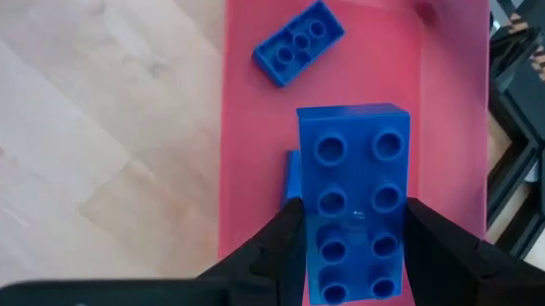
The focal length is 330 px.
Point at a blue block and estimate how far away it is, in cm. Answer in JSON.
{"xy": [353, 136], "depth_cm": 9.0}
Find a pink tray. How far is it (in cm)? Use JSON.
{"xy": [407, 60], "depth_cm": 28.7}
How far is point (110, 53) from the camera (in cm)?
21.3
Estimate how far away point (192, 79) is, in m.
0.23
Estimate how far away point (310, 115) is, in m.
0.09
